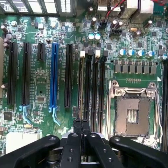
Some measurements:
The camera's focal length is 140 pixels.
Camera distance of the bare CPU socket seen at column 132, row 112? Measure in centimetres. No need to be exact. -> 20 centimetres
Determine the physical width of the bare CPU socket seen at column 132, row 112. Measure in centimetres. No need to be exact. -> 5 centimetres
